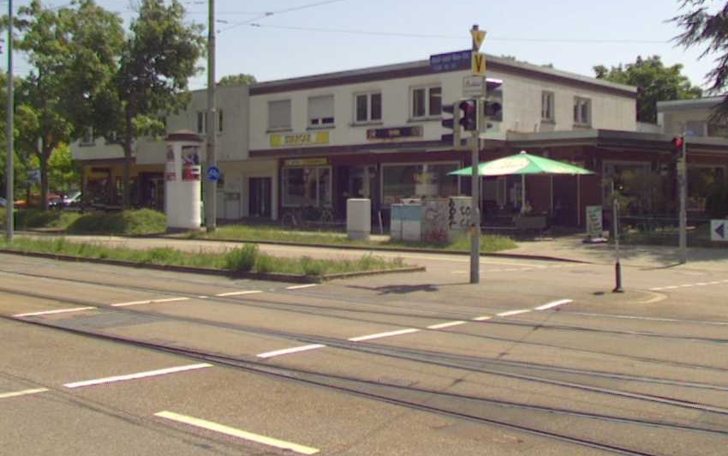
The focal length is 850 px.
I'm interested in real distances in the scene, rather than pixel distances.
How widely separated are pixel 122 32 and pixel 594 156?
22261mm

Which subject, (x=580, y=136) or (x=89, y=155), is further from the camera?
(x=89, y=155)

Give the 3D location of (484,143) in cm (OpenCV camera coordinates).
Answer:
(475, -324, 3362)

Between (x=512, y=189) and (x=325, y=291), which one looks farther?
(x=512, y=189)

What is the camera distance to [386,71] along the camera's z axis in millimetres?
36323

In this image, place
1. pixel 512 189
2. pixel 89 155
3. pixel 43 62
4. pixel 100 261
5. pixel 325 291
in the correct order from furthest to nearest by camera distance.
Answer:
1. pixel 89 155
2. pixel 43 62
3. pixel 512 189
4. pixel 100 261
5. pixel 325 291

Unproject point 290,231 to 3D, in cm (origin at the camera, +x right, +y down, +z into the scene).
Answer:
(-321, 16, 3751)

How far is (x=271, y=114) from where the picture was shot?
4161cm

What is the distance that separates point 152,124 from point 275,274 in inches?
1180

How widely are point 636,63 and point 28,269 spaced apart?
49.7 metres

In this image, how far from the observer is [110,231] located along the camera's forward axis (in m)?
37.2

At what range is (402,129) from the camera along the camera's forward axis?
118 feet

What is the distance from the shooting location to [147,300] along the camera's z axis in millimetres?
13147

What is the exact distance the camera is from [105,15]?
38.7 m

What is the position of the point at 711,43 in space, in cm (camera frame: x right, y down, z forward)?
(1405, -728, 3427)

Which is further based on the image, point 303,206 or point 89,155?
point 89,155

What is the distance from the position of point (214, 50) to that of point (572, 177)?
49.6 ft

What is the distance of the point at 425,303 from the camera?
1283cm

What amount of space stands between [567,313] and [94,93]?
30247 millimetres

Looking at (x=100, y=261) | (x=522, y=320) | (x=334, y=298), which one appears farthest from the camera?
(x=100, y=261)

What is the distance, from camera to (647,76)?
185 feet

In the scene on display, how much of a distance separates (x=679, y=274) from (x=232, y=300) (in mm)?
11226

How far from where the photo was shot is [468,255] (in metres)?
25.2
